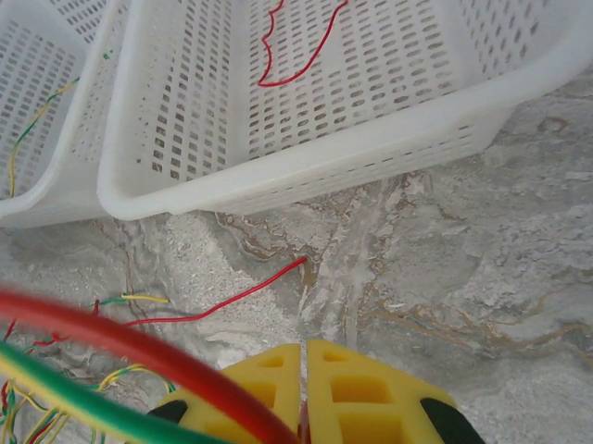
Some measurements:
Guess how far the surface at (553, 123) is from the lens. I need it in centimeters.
Approximately 21.7 cm
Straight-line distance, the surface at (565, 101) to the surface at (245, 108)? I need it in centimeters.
Approximately 24.5 cm
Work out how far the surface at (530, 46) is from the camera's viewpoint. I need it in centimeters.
Approximately 15.8 cm
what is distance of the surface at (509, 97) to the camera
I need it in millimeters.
Approximately 128 mm
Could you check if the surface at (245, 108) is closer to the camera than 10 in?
Nope
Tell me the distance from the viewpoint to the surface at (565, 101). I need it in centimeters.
Approximately 21.8 cm
